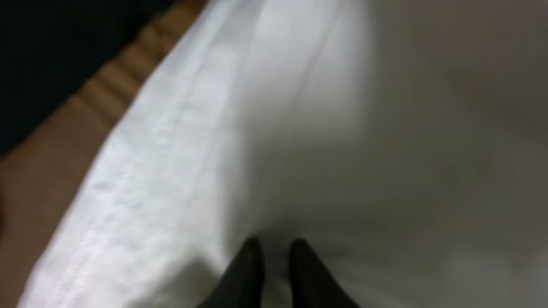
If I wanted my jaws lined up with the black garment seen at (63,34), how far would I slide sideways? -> Left: 6.9cm
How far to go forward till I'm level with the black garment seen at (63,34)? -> About 2.7cm
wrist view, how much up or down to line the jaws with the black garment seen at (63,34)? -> Up: 6.8cm
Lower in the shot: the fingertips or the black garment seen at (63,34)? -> The fingertips
